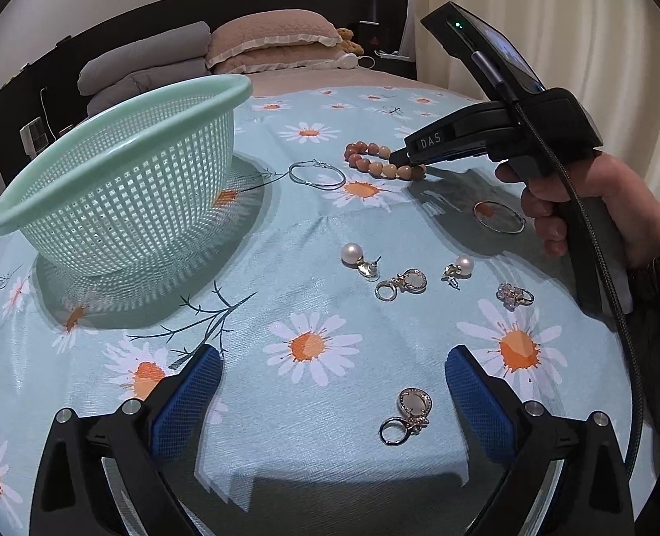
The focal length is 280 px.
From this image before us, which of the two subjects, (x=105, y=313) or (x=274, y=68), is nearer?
(x=105, y=313)

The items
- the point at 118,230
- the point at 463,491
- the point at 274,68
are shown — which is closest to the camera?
the point at 463,491

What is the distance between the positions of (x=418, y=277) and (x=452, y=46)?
0.14 metres

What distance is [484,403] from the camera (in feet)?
0.23

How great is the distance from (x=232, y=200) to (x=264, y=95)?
17.45 inches

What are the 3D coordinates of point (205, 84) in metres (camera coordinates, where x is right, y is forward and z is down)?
(-0.107, 0.186, -0.158)

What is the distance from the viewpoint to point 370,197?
0.633 feet

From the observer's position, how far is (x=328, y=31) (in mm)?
1007

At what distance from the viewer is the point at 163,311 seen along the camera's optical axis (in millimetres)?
123

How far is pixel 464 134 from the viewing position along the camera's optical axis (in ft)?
0.41

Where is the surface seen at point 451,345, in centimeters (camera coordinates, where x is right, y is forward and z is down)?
(5.3, 11.1, 3.4)

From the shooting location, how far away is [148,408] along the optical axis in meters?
0.06

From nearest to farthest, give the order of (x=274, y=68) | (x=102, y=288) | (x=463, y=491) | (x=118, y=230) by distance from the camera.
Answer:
(x=463, y=491), (x=118, y=230), (x=102, y=288), (x=274, y=68)

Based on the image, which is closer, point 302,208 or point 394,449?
point 394,449

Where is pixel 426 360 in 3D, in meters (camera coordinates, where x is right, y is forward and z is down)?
(0.039, 0.106, 0.038)

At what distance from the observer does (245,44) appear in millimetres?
935

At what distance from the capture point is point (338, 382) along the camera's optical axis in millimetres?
100

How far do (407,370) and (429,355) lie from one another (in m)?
0.01

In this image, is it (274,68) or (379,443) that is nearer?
(379,443)

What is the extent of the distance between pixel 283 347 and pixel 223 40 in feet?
4.64

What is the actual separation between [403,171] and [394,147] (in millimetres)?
69

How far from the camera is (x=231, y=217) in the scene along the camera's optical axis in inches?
6.74

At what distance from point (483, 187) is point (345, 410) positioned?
222 millimetres
